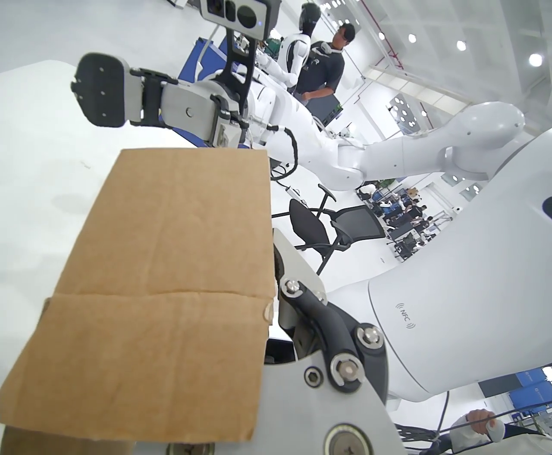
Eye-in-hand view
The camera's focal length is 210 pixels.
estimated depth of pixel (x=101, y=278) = 0.06 m
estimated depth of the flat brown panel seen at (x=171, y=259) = 0.07 m
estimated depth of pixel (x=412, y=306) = 0.31 m
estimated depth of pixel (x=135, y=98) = 0.18 m
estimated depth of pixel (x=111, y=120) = 0.18 m
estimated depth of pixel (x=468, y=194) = 5.06 m
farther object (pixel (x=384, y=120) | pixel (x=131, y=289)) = pixel (x=384, y=120)
